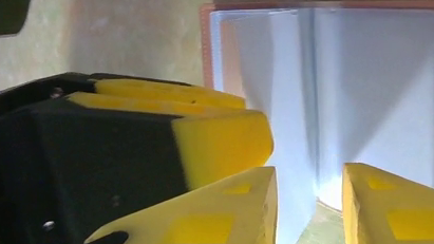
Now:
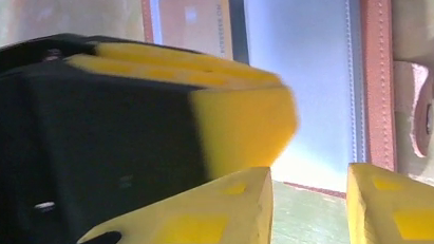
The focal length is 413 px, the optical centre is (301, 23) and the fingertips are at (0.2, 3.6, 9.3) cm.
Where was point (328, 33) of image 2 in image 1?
[404, 68]
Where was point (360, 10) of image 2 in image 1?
out of view
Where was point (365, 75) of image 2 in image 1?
out of view
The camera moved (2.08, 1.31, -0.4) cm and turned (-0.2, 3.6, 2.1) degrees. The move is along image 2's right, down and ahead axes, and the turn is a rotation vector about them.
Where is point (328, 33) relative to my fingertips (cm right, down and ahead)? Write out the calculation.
In image 1: (404, 68)
Lens distortion: small
Corrected for the turn = (404, 68) rotated by (0.2, -3.6, -2.1) degrees = (378, 63)
Parallax in x = 378 − 328 = 50 px
Pixels from centre = 378 − 301 = 77 px
Depth = (focal length × move right − pixels from centre × move ahead) / parallax = (413 × 2.08 − 77 × (-0.4)) / 50 = (859.04 − (-30.8)) / 50 = 889.84 / 50 = 17.8 cm
Right of the camera = (x − centre x) × depth / focal length = (328 − 301) × 17.8 / 413 = 1.2 cm
Down from the camera = (y − centre y) × depth / focal length = (33 − 23) × 17.8 / 413 = 0.4 cm
Offset = (right, down, depth) − fingertips = (1.2, 0.4, 17.8) − (0.2, 3.6, 9.3) = (1.0, -3.2, 8.5) cm
Between the fingers? no
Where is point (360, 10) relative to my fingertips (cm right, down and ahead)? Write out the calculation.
In image 1: out of view, so can't triangulate
Estimated depth ≈ 17.1 cm
Right of the camera = (x − centre x) × depth / focal length = (360 − 301) × 17.1 / 413 = 2.4 cm
Down from the camera = (y − centre y) × depth / focal length = (10 − 23) × 17.1 / 413 = -0.5 cm
Offset = (right, down, depth) − fingertips = (2.4, -0.5, 17.1) − (0.2, 3.6, 9.3) = (2.2, -4.1, 7.8) cm
Between the fingers? no
